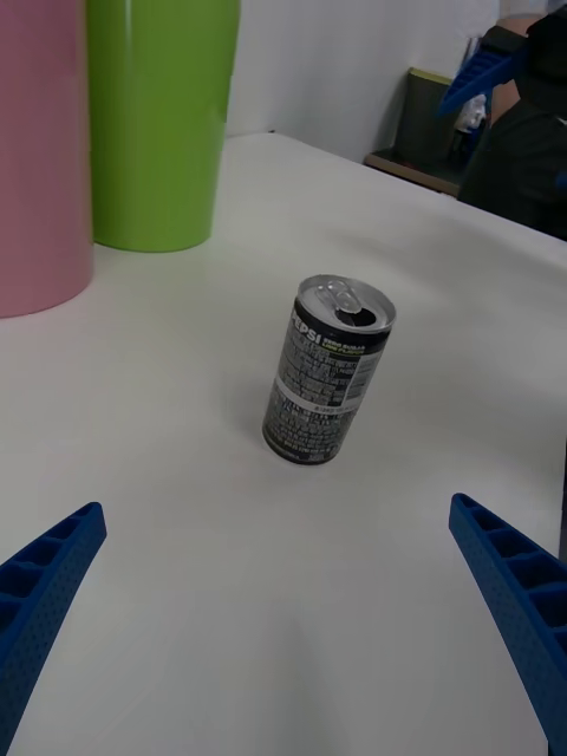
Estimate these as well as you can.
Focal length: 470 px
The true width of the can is 5.0 cm.
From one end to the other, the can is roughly 11.1 cm.
